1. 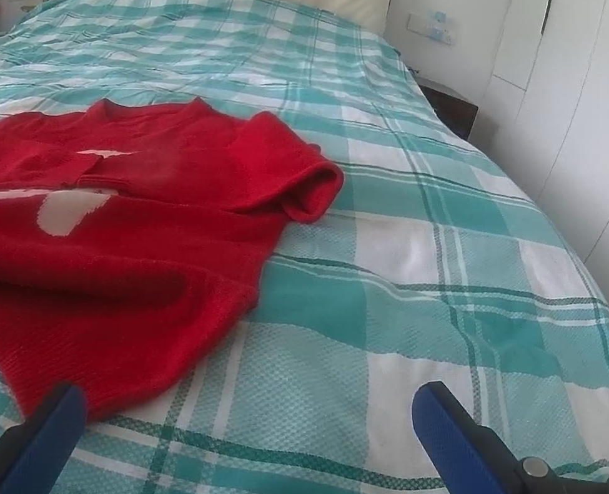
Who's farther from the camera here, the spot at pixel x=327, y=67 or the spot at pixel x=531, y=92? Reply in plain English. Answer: The spot at pixel x=531, y=92 is more distant.
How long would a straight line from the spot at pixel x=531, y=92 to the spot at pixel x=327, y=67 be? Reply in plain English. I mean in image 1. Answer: Around 39.9 inches.
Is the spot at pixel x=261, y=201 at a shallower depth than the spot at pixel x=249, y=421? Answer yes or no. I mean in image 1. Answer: No.
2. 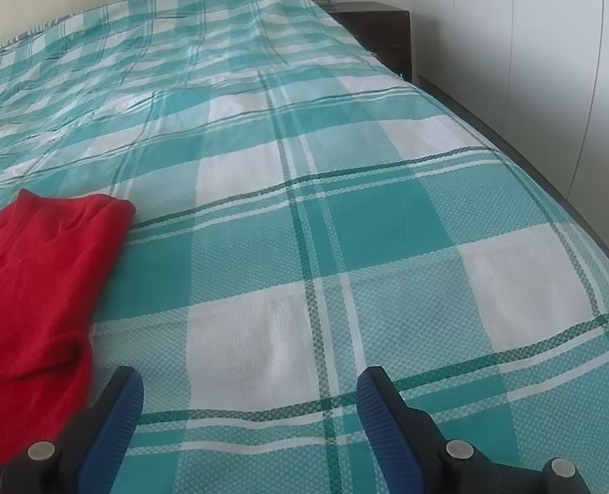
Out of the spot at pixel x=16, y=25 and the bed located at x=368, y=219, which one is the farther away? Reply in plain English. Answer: I'd go with the spot at pixel x=16, y=25.
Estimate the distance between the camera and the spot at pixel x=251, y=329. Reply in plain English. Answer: It's roughly 8.6 inches from the lens.
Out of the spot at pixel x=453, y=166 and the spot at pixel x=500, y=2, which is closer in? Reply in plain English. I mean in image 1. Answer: The spot at pixel x=453, y=166, it seems.
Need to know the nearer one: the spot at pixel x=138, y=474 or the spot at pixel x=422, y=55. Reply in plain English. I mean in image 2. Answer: The spot at pixel x=138, y=474, it seems.
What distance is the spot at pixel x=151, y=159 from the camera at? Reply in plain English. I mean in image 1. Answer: That's 13.5 inches.
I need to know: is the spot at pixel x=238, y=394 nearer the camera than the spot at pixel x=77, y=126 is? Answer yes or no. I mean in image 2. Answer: Yes.
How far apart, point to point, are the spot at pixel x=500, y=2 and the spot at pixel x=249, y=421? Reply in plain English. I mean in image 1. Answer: Just about 87.1 inches.
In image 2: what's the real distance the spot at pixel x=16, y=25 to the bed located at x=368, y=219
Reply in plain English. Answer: approx 67.9 inches
